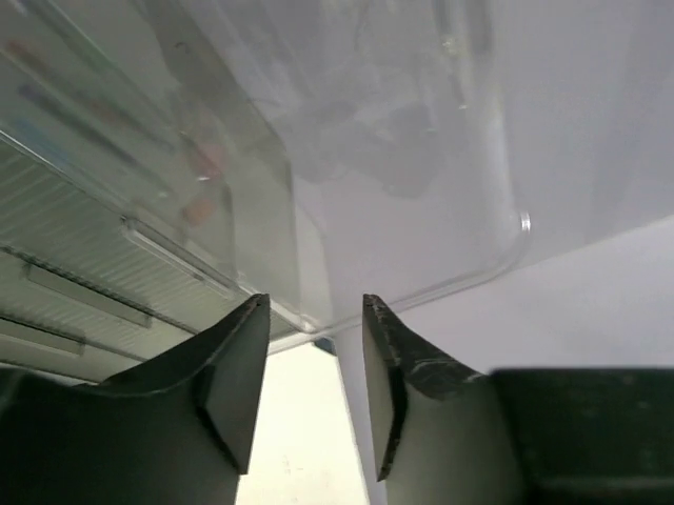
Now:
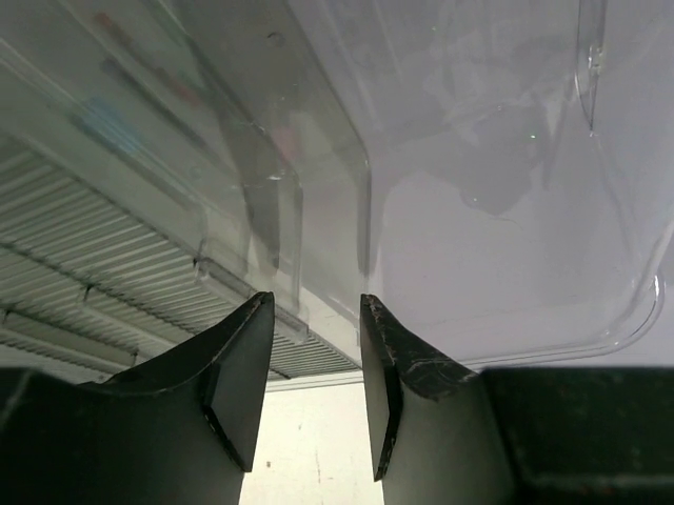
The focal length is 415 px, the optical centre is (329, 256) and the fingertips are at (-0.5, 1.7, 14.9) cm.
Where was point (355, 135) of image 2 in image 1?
[270, 130]
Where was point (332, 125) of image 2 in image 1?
[244, 121]
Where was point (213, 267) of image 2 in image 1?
[140, 226]
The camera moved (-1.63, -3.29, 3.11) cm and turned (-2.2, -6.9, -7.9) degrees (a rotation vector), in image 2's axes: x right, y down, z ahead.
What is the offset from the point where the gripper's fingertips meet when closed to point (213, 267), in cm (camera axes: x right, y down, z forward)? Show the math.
Same point in image 1: (140, 226)
Lens distortion: small
Without the rotation = (140, 226) rotated by (2.2, 6.9, 7.9) degrees = (203, 190)
Disparity in y = 190 - 267 = -77 px
Pixels from centre = 190 - 256 = -66 px
Depth = (focal length * move down - pixels from centre * move ahead) / disparity = (415 * (-3.29) - (-66) * 3.11) / (-77) = (-1365.35 - (-205.26)) / (-77) = -1160.09 / (-77) = 15.1 cm
Right of the camera = (x - centre x) * depth / focal length = (213 - 329) * 15.1 / 415 = -4.2 cm
Down from the camera = (y - centre y) * depth / focal length = (267 - 256) * 15.1 / 415 = 0.4 cm
Offset = (right, down, depth) - fingertips = (-4.2, 0.4, 15.1) - (-0.5, 1.7, 14.9) = (-3.7, -1.3, 0.2) cm
Between the fingers? maybe
